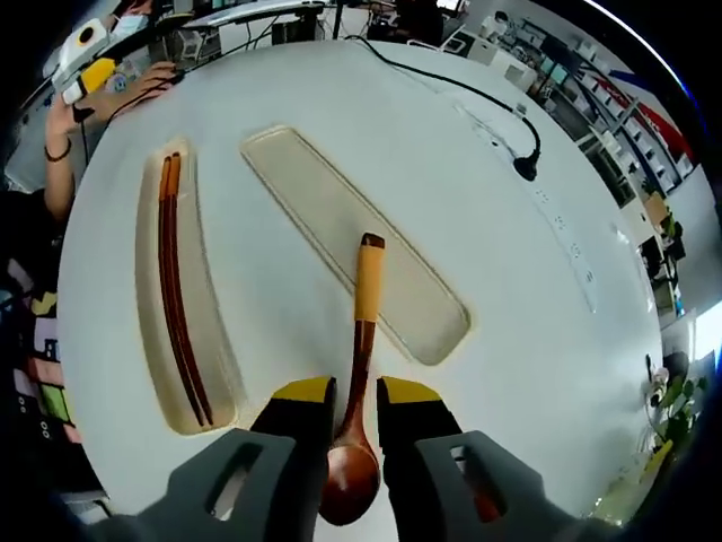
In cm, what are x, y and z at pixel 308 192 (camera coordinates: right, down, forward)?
(-3.7, -5.9, 17.2)

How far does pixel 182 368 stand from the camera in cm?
11.0

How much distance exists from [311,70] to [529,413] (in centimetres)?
49.7

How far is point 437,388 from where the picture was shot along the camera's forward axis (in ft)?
0.430

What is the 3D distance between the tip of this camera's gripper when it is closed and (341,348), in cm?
2.4

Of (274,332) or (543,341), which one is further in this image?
(543,341)

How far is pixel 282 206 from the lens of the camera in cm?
16.4

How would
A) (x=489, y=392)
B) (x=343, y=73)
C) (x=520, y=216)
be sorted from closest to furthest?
(x=489, y=392) < (x=520, y=216) < (x=343, y=73)

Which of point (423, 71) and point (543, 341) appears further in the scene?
point (423, 71)

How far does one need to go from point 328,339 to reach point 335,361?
0.014 metres

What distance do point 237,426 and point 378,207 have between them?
7.02 inches

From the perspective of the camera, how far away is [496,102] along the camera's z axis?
0.741 ft

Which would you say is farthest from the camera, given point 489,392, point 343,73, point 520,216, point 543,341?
point 343,73

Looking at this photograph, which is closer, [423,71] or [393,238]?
[393,238]

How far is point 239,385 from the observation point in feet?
0.377

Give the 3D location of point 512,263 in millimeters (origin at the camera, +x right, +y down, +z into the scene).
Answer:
(136, -6, 178)

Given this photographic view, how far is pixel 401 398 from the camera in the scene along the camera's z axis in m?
0.084

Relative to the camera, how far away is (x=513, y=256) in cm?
18.1

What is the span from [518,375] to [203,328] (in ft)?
0.739

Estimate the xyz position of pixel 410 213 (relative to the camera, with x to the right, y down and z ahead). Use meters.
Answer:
(0.040, -0.043, 0.178)

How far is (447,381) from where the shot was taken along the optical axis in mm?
134

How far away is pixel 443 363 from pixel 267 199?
0.169 m

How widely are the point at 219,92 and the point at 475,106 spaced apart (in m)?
0.409

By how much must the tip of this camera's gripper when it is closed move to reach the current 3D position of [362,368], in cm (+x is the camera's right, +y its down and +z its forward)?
(-0.9, -0.2, -0.6)

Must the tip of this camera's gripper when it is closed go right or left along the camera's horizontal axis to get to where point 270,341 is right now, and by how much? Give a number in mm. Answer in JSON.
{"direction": "left", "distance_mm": 62}

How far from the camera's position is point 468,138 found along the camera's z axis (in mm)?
244

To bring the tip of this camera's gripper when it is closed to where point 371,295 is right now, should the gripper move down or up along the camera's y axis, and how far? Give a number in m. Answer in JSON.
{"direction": "up", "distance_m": 0.041}
